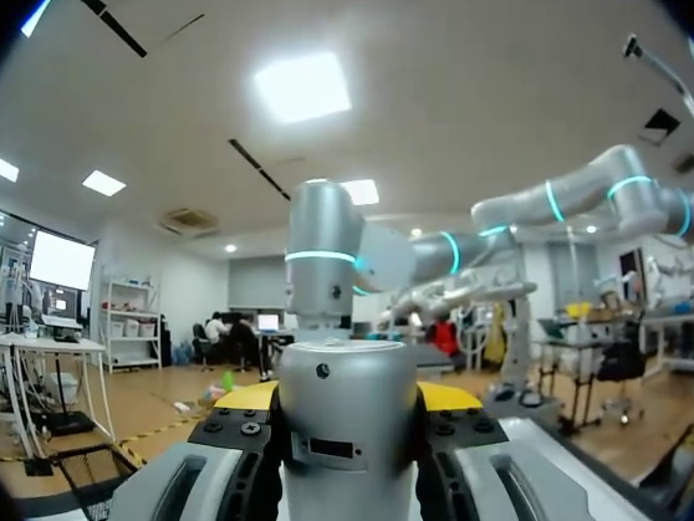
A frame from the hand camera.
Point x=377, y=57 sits 142.4 cm from the camera.
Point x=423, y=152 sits 250.7 cm from the camera.
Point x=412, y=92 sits 173.7 cm from the camera.
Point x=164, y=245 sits 444.2 cm from the camera.
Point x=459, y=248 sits 53.8 cm from the camera.
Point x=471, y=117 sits 191.1 cm from the camera.
